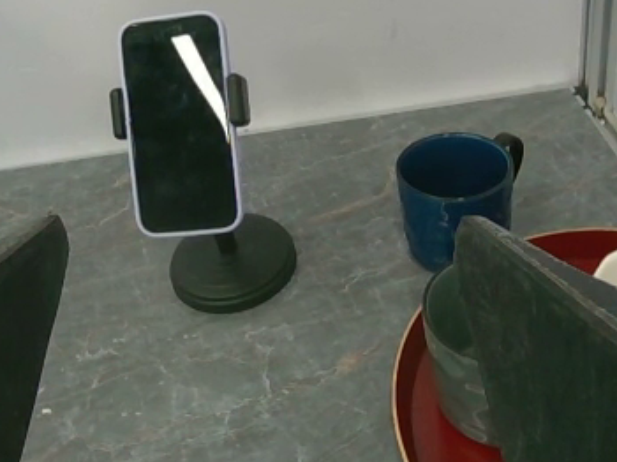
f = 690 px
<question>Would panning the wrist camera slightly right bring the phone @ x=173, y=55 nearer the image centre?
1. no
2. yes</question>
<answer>1</answer>
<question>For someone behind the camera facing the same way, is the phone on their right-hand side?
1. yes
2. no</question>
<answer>2</answer>
